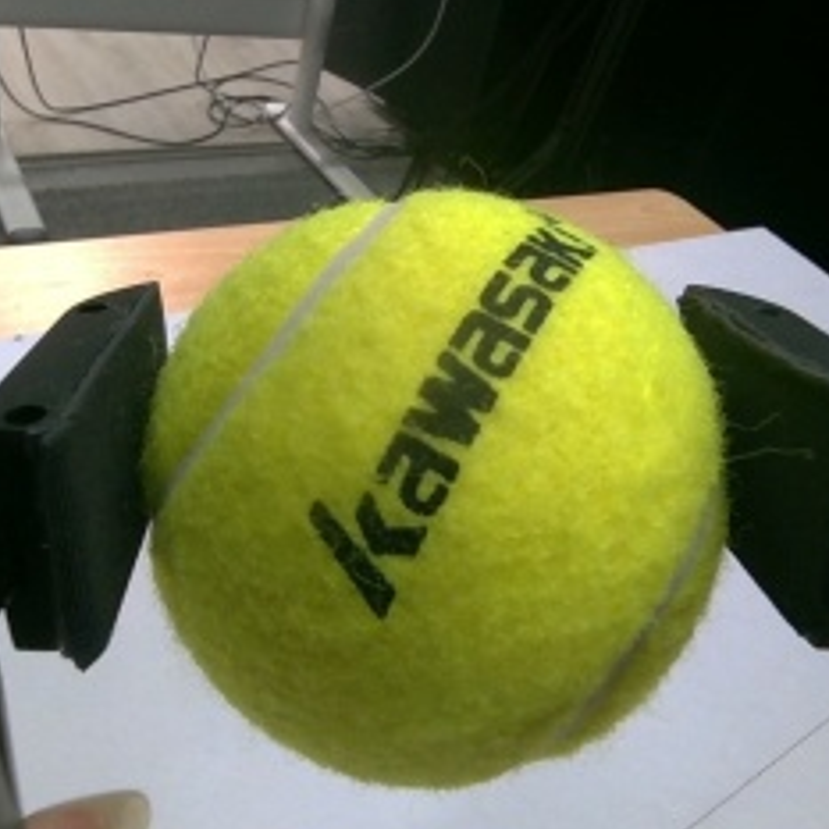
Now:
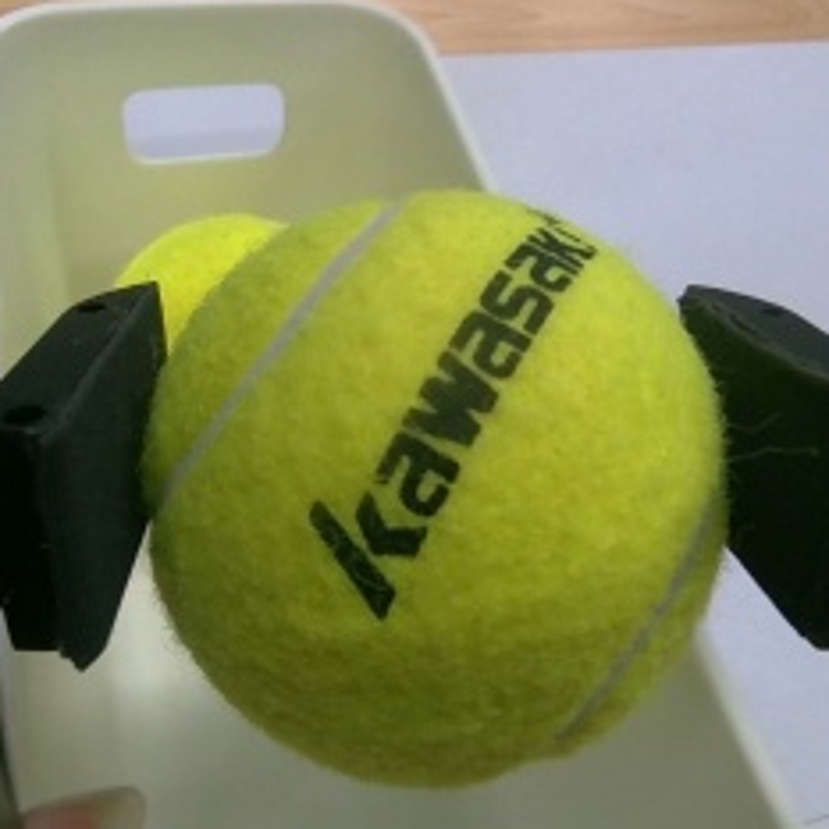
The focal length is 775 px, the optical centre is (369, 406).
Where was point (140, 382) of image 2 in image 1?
on the gripper
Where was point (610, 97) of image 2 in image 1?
hidden
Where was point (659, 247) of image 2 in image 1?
hidden
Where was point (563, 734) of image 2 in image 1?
on the gripper
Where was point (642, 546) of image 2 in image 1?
moved
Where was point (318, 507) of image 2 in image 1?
moved
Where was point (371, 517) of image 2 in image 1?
moved
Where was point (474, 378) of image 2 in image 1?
moved
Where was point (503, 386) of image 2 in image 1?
moved
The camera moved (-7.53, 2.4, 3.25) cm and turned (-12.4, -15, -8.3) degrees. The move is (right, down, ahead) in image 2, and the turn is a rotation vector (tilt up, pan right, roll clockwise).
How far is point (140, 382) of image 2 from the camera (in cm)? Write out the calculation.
Same point in image 1: it moves with the camera, so can't triangulate
Estimated depth ≈ 9.9 cm
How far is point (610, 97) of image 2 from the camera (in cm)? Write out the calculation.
Same point in image 1: hidden, so can't triangulate
Estimated depth ≈ 33.6 cm
